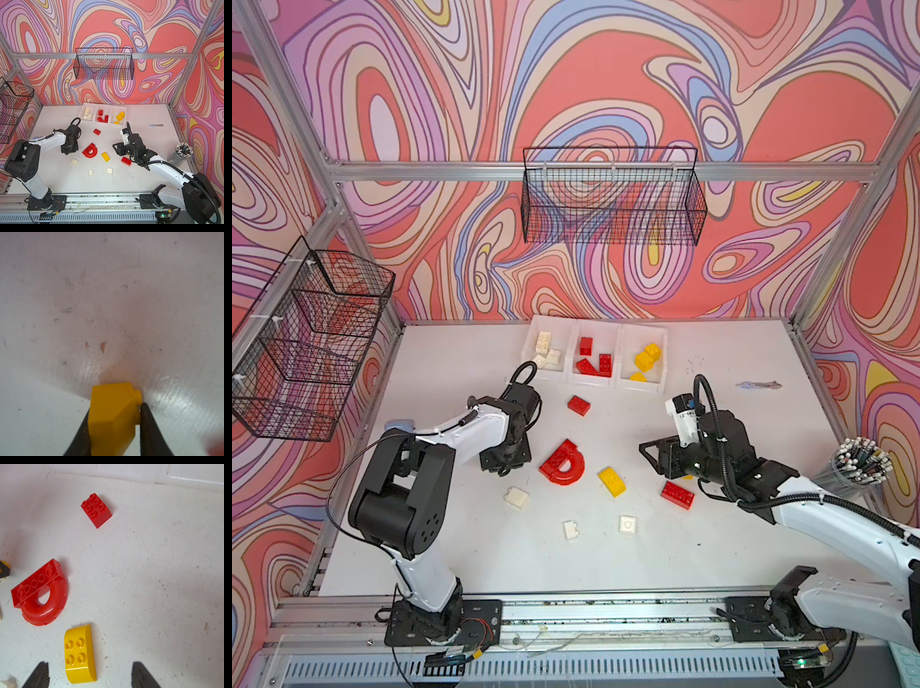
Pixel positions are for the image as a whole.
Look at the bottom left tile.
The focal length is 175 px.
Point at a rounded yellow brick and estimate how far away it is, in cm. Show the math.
Pixel: (79, 648)
Endpoints: (64, 656), (93, 652)
Size in the image = √((93 − 64)² + (656 − 652)²) = 29 px
Actual size ≈ 3.6 cm
Depth = focal length × actual size / size in the image = 175 × 3.6 / 29 = 21.7 cm
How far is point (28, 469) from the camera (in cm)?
49.8
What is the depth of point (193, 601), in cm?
19.3
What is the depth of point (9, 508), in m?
0.470
